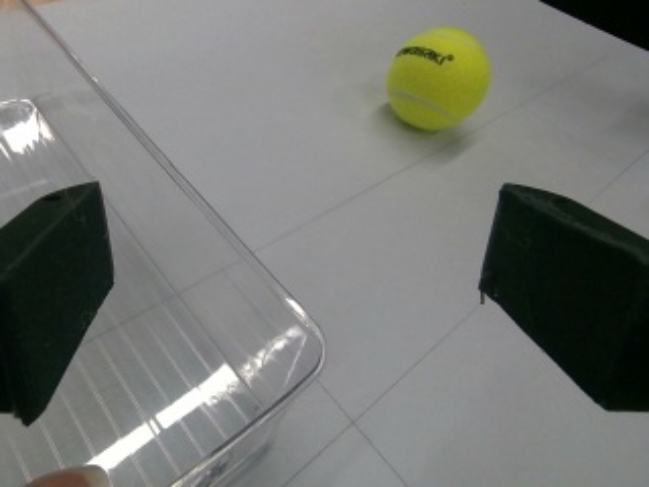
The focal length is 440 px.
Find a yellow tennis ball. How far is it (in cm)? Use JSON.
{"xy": [437, 80], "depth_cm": 27.7}
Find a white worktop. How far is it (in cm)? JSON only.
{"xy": [327, 153], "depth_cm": 28.9}
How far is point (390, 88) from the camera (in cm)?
30.4
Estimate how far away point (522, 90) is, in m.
0.390
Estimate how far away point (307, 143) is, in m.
0.293
